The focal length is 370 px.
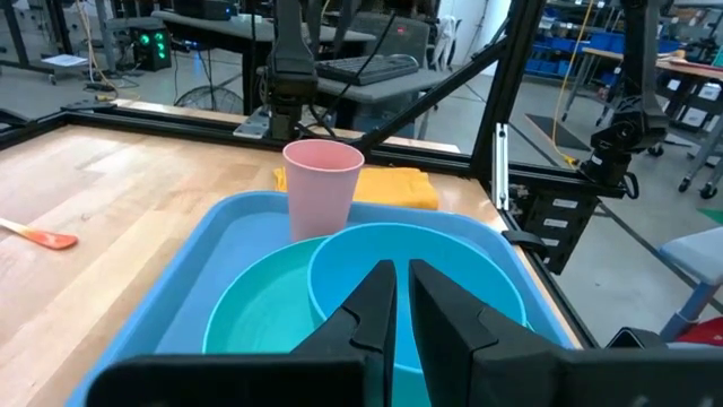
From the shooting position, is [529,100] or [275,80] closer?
[275,80]

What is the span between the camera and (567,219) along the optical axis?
688mm

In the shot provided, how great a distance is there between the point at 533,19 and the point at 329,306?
20.62 inches

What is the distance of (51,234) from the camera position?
0.365 metres

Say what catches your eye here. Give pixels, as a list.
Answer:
- bowl (453, 271)

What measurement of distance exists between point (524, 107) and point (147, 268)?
15.882ft

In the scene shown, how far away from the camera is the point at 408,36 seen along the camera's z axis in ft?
6.833

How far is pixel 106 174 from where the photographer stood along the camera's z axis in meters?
0.492

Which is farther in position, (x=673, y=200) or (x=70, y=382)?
(x=673, y=200)

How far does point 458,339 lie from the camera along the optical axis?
65 millimetres

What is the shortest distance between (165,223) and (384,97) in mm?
619

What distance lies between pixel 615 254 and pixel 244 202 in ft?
7.702

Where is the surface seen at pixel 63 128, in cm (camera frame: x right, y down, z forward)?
(-50.3, -13.2, 60.5)

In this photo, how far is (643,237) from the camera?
2.325 meters

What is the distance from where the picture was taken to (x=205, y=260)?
363 mm

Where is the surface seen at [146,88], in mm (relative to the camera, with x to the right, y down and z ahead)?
(-2172, -1178, 3611)

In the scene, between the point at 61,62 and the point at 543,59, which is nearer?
the point at 61,62

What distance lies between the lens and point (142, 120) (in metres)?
0.651
